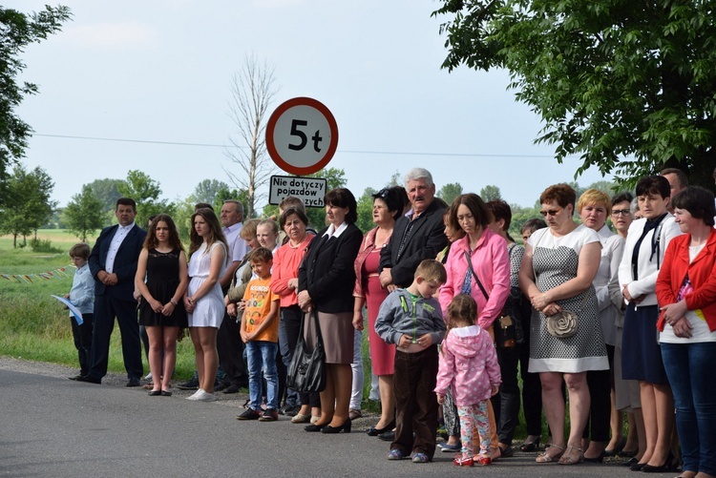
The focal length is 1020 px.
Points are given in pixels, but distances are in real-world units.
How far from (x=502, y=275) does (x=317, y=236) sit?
7.48 feet

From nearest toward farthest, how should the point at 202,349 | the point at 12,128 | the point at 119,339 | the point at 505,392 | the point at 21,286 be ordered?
the point at 505,392
the point at 202,349
the point at 119,339
the point at 12,128
the point at 21,286

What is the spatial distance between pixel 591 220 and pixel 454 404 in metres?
1.97

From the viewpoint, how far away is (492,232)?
27.2 feet

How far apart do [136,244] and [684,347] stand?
7826 mm

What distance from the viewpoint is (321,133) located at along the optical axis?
10836mm

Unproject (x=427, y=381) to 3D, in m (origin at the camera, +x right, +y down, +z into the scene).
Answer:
(0.54, 1.12, 8.03)

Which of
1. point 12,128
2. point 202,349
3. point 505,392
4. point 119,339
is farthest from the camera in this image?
point 12,128

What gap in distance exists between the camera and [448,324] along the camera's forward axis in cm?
791

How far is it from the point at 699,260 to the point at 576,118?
17248mm

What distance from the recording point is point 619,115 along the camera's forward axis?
2311 cm

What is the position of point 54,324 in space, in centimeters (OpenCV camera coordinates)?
(-627, 178, 2116)

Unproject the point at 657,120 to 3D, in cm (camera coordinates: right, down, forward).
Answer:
(639, -253, 2184)

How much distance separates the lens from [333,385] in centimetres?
945

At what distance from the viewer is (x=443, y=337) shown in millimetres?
8070

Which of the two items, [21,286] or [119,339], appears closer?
[119,339]

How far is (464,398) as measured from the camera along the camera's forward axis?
7.57 meters

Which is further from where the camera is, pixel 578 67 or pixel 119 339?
pixel 578 67

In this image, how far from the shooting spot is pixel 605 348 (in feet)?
26.2

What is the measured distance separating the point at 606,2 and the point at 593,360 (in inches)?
607

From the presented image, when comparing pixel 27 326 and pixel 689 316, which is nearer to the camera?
pixel 689 316

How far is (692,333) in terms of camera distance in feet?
23.1

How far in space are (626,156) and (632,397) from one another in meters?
16.4
